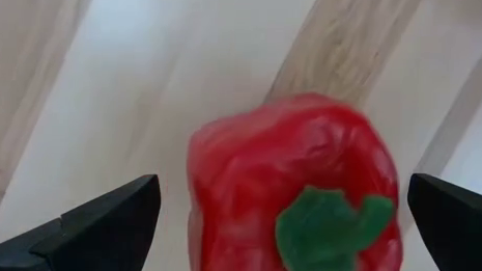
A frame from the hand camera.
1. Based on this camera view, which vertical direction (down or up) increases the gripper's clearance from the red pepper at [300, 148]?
down
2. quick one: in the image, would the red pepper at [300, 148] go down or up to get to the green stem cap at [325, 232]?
down
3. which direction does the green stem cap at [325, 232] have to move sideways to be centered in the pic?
left
